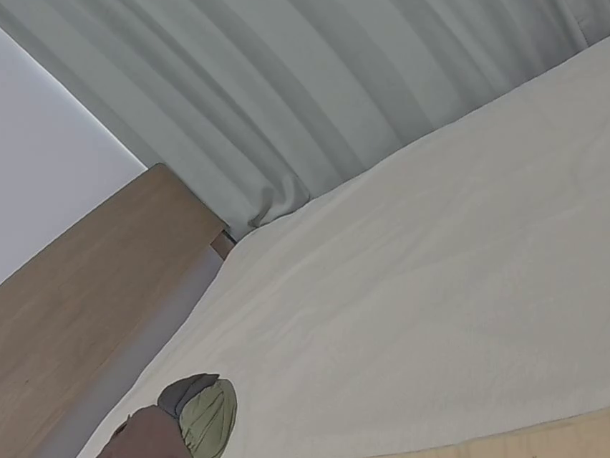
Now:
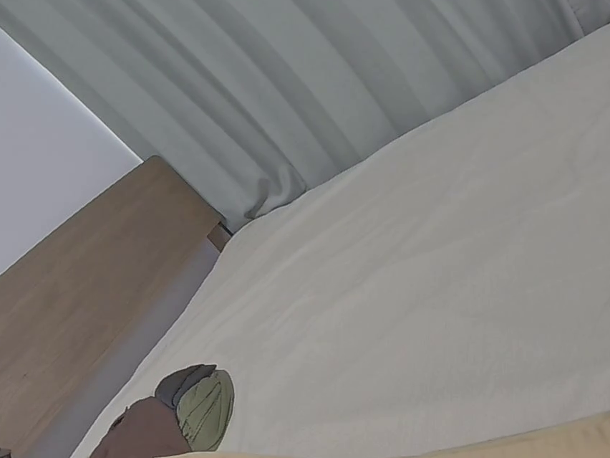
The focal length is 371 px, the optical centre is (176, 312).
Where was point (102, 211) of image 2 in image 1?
[106, 218]
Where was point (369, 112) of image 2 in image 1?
[373, 122]
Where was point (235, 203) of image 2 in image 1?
[239, 212]
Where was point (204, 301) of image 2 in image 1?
[207, 309]
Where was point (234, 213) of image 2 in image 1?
[238, 222]
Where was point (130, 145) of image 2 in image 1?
[135, 152]
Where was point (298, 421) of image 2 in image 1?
[302, 432]
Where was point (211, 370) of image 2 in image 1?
[214, 379]
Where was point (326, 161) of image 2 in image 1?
[329, 171]
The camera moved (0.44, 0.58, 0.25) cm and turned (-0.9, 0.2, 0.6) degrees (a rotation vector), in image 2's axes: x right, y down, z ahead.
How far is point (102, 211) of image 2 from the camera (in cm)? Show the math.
Match in image 1: (106, 218)
Lens distortion: small
Corrected for the turn = (106, 218) rotated by (0.9, -0.2, -0.6) degrees = (103, 212)
Parallax in x = 103 − 102 = 1 px, too small to triangulate
Depth ≈ 126.5 cm
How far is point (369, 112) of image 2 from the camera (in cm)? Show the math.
Match in image 1: (373, 122)
Lens distortion: too large to triangulate
Depth ≈ 96.3 cm
